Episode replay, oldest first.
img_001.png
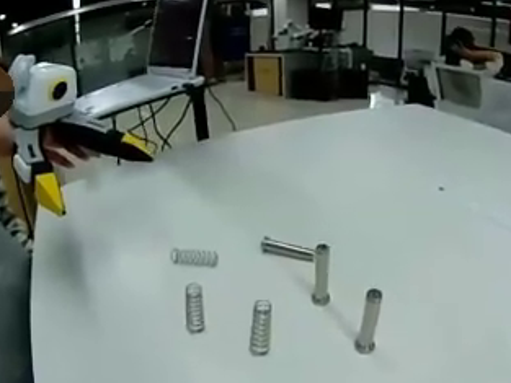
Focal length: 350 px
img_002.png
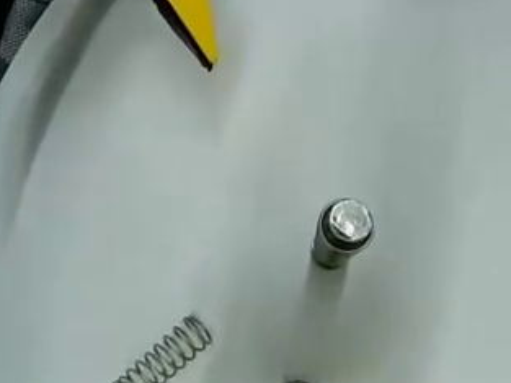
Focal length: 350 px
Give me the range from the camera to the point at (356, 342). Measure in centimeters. 12.8
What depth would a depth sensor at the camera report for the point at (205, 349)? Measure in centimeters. 13.5
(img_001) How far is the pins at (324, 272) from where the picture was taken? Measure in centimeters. 28.0
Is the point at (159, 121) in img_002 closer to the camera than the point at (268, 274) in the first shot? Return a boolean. True
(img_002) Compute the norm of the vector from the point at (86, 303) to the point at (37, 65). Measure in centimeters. 17.8
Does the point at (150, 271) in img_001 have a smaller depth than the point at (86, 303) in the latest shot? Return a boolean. False
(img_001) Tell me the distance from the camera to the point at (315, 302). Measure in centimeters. 29.5
